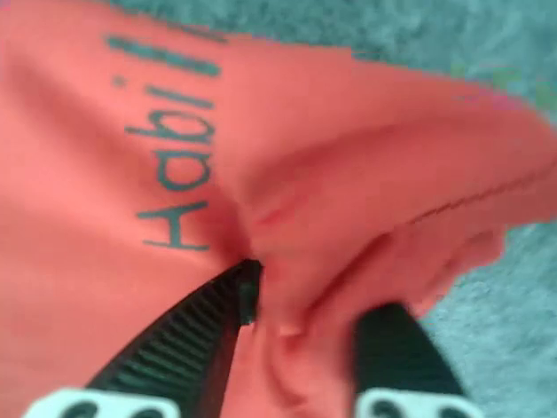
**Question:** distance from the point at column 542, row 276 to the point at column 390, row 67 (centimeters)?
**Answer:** ~8.4 cm

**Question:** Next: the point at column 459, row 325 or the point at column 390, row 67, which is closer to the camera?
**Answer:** the point at column 390, row 67

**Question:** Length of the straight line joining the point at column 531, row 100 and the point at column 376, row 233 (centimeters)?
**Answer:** ~4.9 cm

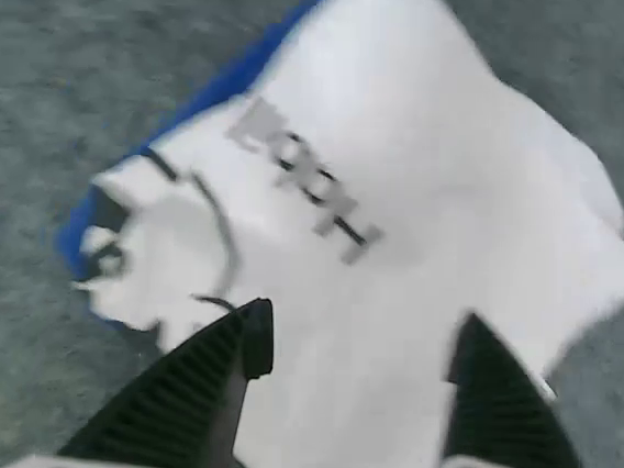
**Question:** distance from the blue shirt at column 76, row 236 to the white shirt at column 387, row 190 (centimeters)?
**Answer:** ~11.6 cm

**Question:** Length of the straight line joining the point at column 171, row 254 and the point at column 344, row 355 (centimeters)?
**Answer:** ~7.2 cm

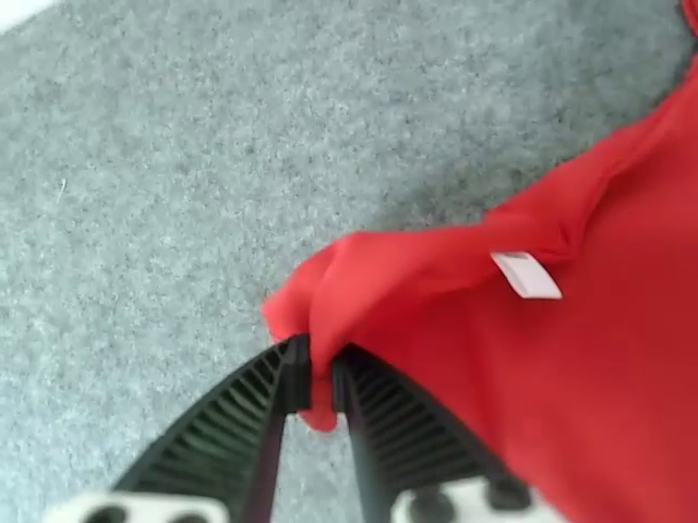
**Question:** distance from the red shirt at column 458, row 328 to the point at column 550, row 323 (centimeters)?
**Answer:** ~2.7 cm

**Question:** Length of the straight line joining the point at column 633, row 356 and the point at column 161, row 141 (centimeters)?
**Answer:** ~21.2 cm

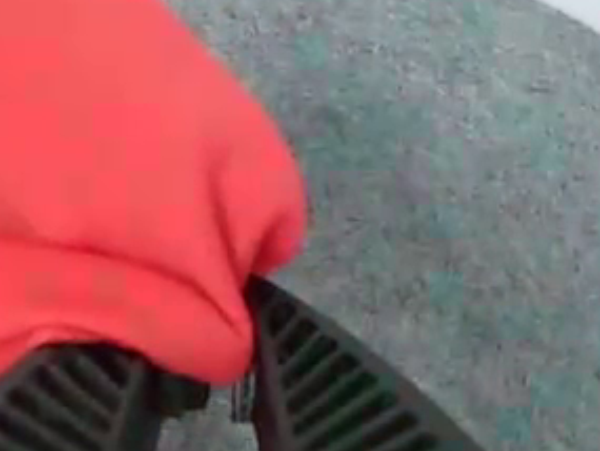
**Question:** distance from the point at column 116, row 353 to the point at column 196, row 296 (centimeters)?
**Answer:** ~1.3 cm

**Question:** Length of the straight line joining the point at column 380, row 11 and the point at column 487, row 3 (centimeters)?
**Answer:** ~4.9 cm

